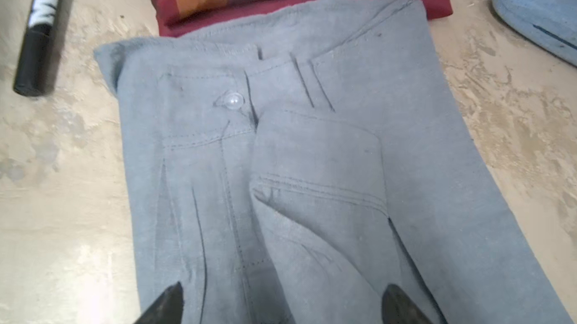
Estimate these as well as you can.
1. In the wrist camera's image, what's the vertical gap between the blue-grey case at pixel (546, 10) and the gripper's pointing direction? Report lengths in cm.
7.4 up
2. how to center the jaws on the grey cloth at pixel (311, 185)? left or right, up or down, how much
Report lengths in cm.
1.7 to the right, 0.0 up
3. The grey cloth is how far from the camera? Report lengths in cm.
15.4
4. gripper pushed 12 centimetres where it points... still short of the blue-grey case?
yes
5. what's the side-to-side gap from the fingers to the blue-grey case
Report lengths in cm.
24.9 to the right
